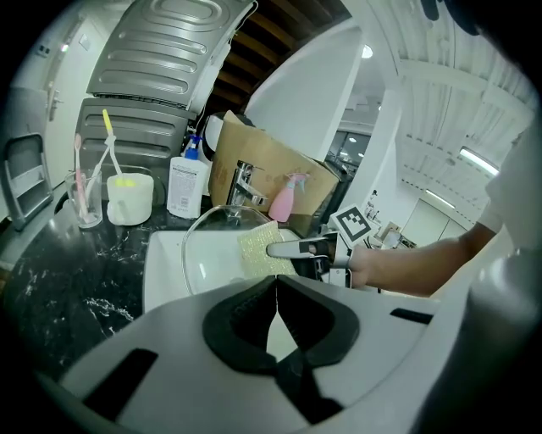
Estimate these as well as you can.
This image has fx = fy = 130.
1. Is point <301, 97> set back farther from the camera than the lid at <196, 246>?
Yes
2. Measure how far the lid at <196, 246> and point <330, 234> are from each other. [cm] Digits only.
28
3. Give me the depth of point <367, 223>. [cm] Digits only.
20
